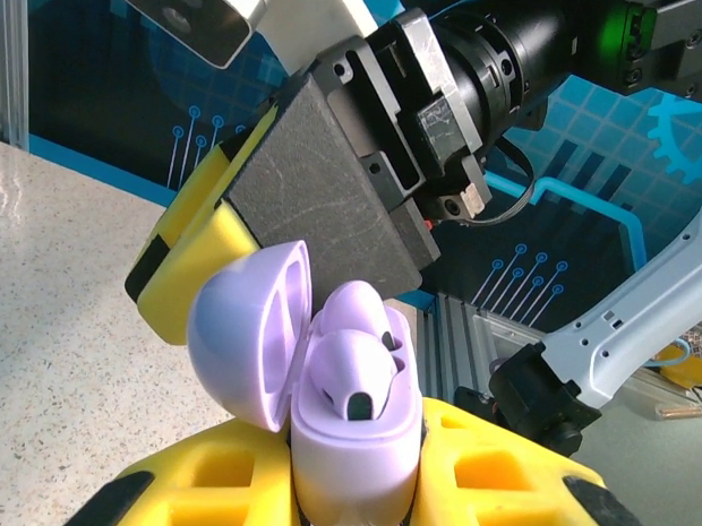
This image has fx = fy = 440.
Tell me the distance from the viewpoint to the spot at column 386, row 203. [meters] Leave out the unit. 0.119
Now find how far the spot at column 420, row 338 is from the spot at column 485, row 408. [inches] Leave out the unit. 5.4
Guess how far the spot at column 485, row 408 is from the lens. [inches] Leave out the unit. 20.9
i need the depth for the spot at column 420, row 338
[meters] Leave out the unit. 0.633
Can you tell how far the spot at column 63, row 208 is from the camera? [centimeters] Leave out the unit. 56.2
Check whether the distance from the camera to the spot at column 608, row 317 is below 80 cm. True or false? True
